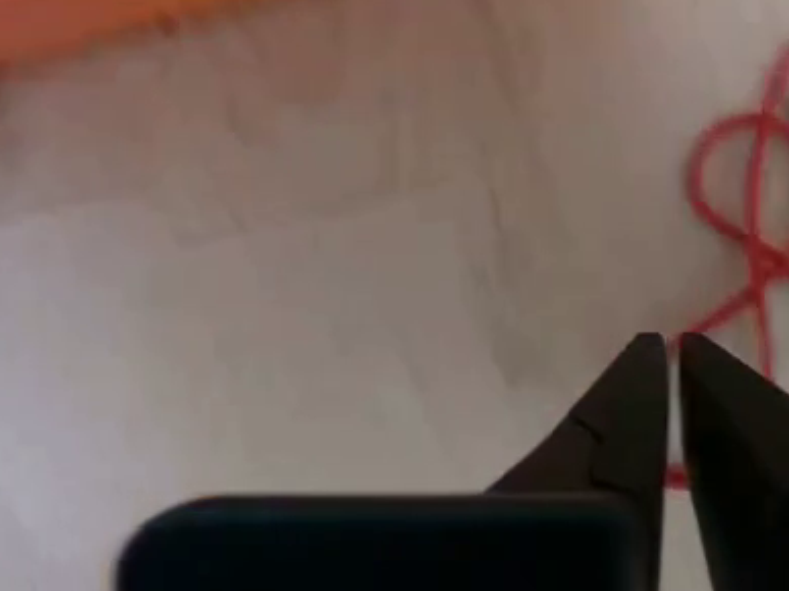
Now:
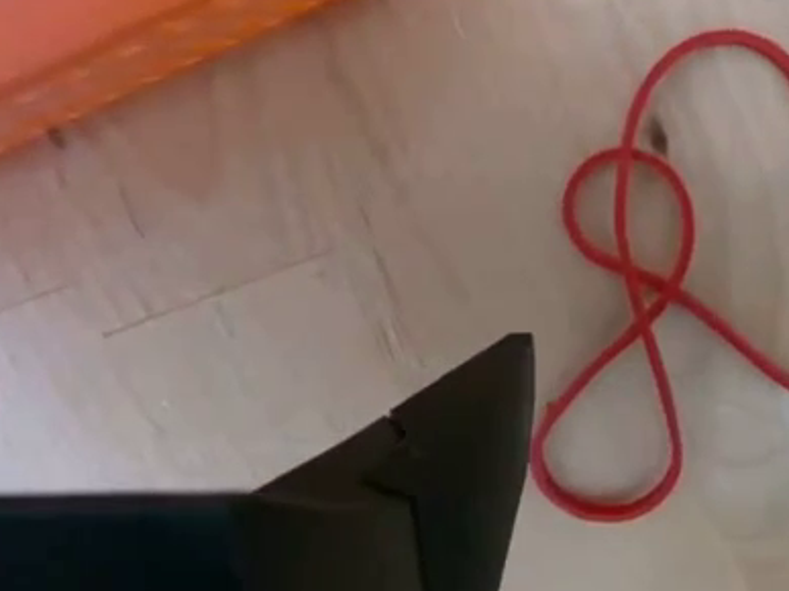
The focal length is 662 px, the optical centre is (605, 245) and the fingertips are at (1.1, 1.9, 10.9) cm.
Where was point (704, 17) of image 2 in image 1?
out of view
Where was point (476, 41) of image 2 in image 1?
out of view
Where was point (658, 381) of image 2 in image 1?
[763, 351]
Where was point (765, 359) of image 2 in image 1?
out of view
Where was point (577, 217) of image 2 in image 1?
[702, 178]
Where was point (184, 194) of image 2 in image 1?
[296, 103]
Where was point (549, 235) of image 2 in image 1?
[668, 191]
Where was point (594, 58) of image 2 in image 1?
[741, 22]
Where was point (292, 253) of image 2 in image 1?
[401, 179]
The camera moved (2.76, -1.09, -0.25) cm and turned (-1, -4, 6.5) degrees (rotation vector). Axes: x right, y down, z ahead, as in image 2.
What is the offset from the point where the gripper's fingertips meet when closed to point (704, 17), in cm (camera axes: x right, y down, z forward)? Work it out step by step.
Same point in image 1: out of view, so can't triangulate
Depth by eye ≈ 10.8 cm
Right of the camera = (x - centre x) * depth / focal length = (704 - 605) * 10.8 / 662 = 1.6 cm
Down from the camera = (y - centre y) * depth / focal length = (17 - 245) * 10.8 / 662 = -3.7 cm
Offset = (right, down, depth) - fingertips = (1.6, -3.7, 10.8) - (1.1, 1.9, 10.9) = (0.5, -5.6, -0.1) cm
Between the fingers? no
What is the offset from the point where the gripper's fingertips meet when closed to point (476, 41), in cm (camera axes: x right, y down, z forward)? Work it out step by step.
Same point in image 1: out of view, so can't triangulate
Depth by eye ≈ 10.9 cm
Right of the camera = (x - centre x) * depth / focal length = (476 - 605) * 10.9 / 662 = -2.1 cm
Down from the camera = (y - centre y) * depth / focal length = (41 - 245) * 10.9 / 662 = -3.4 cm
Offset = (right, down, depth) - fingertips = (-2.1, -3.4, 10.9) - (1.1, 1.9, 10.9) = (-3.2, -5.3, 0.0) cm
Between the fingers? no
